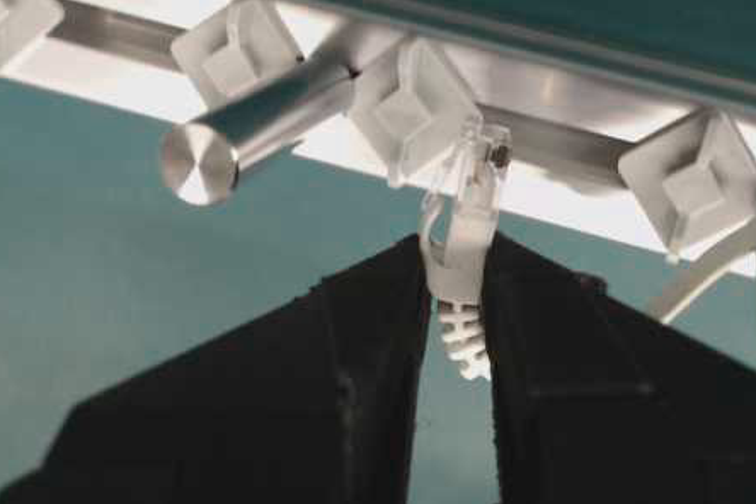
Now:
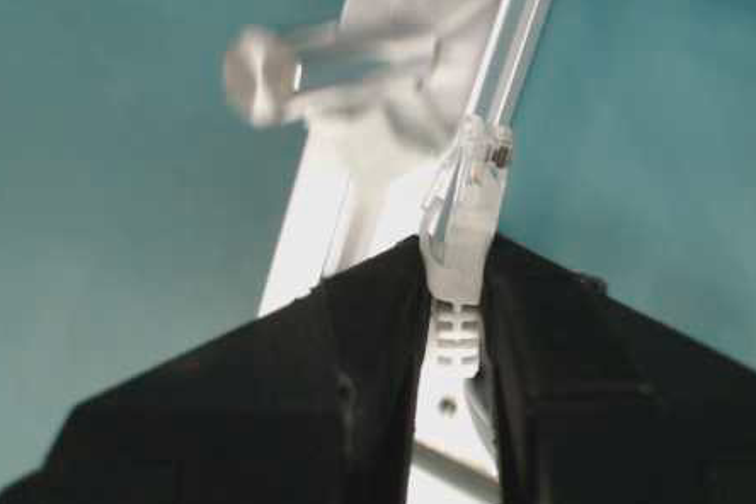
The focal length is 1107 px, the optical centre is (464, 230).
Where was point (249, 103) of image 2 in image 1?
moved
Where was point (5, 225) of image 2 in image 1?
out of view
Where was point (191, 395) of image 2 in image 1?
on the gripper
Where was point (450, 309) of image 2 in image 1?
moved
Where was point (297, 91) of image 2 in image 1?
moved
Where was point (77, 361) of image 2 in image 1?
out of view
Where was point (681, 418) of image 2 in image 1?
on the gripper
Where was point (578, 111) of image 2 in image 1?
out of view
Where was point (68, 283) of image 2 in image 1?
out of view
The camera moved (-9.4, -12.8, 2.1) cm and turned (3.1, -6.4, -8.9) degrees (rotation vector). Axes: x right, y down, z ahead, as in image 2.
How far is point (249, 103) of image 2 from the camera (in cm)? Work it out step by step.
Match in image 1: it moved, so can't triangulate
Estimated depth ≈ 14.3 cm
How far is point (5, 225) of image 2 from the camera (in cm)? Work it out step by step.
Match in image 1: out of view, so can't triangulate
Estimated depth ≈ 28.1 cm
